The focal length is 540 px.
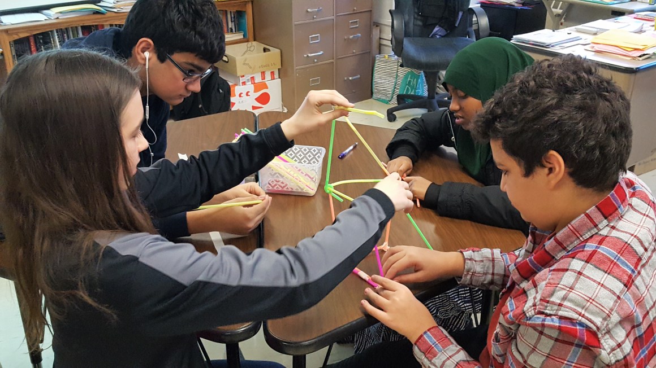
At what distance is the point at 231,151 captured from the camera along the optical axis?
1.39 meters

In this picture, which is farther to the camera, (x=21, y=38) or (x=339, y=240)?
(x=21, y=38)

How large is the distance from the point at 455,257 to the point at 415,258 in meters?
0.10

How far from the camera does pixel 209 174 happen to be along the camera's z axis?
137 cm

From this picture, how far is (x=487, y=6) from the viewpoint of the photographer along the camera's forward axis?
4.51 meters

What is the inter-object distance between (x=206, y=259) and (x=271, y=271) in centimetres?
10

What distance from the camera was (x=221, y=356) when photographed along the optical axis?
201 centimetres

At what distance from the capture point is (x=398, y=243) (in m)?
1.27

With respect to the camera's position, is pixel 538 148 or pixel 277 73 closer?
pixel 538 148

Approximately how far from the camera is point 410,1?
3.86 meters

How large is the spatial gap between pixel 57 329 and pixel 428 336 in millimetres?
668

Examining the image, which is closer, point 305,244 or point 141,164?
point 305,244

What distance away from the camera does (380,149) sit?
1.78 metres

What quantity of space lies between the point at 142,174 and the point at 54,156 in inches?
21.4

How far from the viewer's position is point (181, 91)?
5.40ft

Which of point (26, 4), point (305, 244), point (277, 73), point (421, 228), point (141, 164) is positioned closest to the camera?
point (305, 244)

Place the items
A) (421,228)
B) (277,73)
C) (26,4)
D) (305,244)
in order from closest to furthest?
(305,244) < (421,228) < (26,4) < (277,73)

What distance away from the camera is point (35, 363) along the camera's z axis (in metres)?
1.66

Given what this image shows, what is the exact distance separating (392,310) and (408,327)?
0.04 meters

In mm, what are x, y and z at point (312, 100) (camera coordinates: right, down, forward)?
(-41, -218, 1396)

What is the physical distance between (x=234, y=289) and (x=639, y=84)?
8.35 ft

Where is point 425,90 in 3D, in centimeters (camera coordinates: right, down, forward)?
(81, -78, 445)

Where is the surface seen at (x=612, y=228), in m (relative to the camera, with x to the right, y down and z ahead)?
(0.47, 0.07, 0.89)
